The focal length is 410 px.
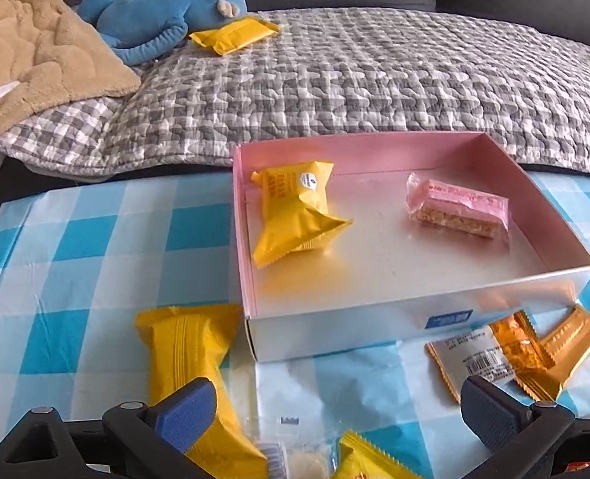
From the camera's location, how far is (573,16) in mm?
727

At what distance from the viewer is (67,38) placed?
50.4 cm

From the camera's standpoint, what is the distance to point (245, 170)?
37.4cm

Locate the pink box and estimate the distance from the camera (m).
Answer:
[554, 226], 0.289 m

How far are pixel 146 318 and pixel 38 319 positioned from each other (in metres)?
0.116

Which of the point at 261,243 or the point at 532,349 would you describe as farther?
the point at 261,243

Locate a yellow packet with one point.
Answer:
(294,212)

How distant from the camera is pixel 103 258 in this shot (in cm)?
32.7

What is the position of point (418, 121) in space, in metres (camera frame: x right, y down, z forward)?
(0.127, -0.127, 0.410)

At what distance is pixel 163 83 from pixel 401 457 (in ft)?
1.570

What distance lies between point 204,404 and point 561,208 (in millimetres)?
398

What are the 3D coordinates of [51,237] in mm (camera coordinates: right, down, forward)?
(-236, -8, 350)

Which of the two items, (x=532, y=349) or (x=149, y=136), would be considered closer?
(x=532, y=349)

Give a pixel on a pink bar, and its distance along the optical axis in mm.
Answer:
(458,206), 316 mm

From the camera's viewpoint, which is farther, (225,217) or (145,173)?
(145,173)

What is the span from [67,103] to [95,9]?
0.280 m

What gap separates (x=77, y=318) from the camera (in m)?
0.282

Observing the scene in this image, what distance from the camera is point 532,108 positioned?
1.356 ft

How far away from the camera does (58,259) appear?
0.327 metres

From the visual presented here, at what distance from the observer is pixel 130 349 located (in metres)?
0.263
